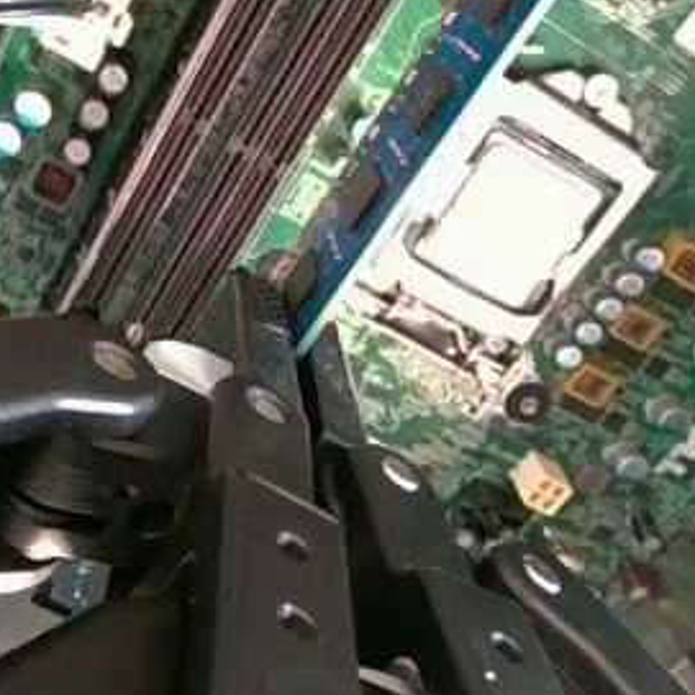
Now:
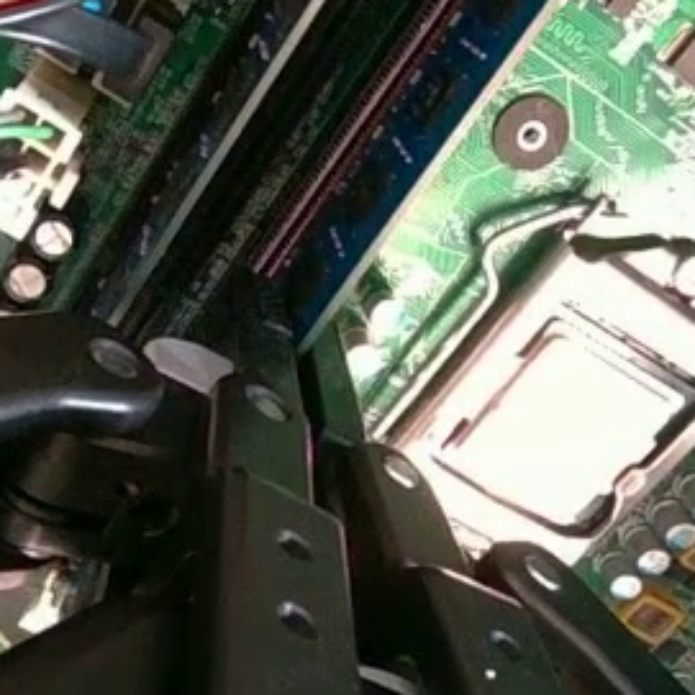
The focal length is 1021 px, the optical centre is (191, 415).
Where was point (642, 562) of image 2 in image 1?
[580, 334]
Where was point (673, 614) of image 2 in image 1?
[609, 379]
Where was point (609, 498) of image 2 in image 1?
[549, 283]
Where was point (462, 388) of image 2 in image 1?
[427, 191]
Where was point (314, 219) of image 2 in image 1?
[303, 62]
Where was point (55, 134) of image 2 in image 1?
out of view
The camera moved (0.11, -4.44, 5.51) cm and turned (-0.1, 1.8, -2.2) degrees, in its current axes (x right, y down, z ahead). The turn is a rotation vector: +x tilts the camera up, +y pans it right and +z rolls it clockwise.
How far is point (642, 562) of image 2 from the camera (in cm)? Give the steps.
Match in image 1: (580, 334)
Lens distortion: small
Without the rotation = (580, 334) rotated by (0.1, -1.8, 2.2) degrees = (547, 347)
Disparity in y = 347 − 562 = -215 px
Pixels from centre = 347 − 415 = -68 px
Depth = (focal length × move down − pixels from centre × move ahead) / disparity = (1021 × (-4.44) − (-68) × 5.51) / (-215) = (-4533.24 − (-374.68)) / (-215) = -4158.56 / (-215) = 19.3 cm
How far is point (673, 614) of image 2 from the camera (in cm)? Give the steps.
Match in image 1: (609, 379)
Lens distortion: small
Without the rotation = (609, 379) rotated by (0.1, -1.8, 2.2) degrees = (573, 393)
Disparity in y = 393 − 614 = -221 px
Pixels from centre = 393 − 415 = -22 px
Depth = (focal length × move down − pixels from centre × move ahead) / disparity = (1021 × (-4.44) − (-22) × 5.51) / (-221) = (-4533.24 − (-121.22)) / (-221) = -4412.02 / (-221) = 20.0 cm
